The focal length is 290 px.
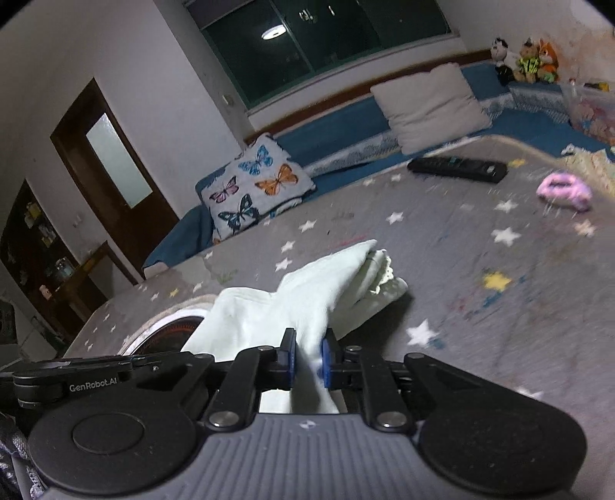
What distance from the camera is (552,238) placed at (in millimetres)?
183

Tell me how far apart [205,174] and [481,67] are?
212.3cm

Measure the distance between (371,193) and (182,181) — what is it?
2026 mm

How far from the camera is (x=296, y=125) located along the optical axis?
1.911m

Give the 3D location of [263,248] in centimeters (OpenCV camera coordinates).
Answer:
(-7.0, -2.8, 45.2)

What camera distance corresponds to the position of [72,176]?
1.990 meters

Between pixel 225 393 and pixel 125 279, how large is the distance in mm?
3246

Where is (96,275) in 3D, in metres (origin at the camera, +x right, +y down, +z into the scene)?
(-2.461, 0.112, 2.660)

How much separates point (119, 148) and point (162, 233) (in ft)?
3.181

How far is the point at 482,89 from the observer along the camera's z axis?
50.54 inches

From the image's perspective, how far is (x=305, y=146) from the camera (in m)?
1.691

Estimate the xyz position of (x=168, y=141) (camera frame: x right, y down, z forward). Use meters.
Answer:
(-1.067, -0.949, 1.856)

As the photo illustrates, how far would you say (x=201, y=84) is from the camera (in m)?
1.617

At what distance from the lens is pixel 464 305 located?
190 millimetres

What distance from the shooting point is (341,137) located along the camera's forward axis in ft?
5.386

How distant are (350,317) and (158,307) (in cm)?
43.3

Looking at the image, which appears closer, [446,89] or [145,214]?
[446,89]

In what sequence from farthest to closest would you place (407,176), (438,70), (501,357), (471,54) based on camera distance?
(471,54) → (438,70) → (407,176) → (501,357)

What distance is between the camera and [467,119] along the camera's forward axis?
127.9 centimetres

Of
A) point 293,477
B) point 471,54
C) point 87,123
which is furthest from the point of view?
point 87,123

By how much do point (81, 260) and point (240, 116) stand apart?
7.987 ft

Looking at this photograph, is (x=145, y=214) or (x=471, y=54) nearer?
(x=471, y=54)

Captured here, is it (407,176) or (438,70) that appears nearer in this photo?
(407,176)
